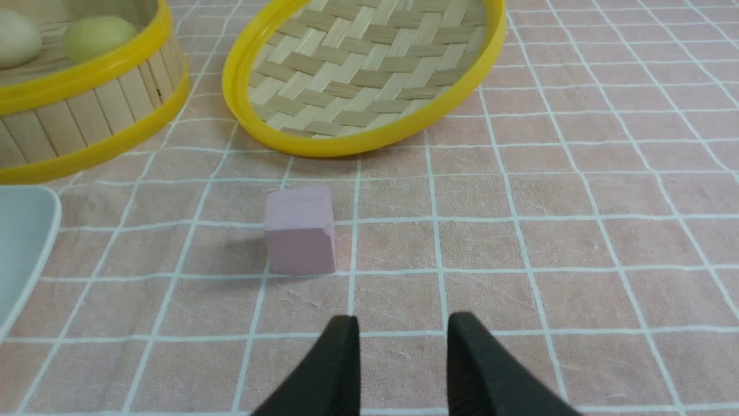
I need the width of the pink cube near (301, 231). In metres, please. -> 0.03 metres
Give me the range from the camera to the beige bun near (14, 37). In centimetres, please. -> 46 centimetres
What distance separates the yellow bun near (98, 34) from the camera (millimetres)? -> 392 millimetres
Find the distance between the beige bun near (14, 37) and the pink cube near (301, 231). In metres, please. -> 0.38 metres
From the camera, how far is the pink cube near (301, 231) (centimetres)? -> 26 centimetres
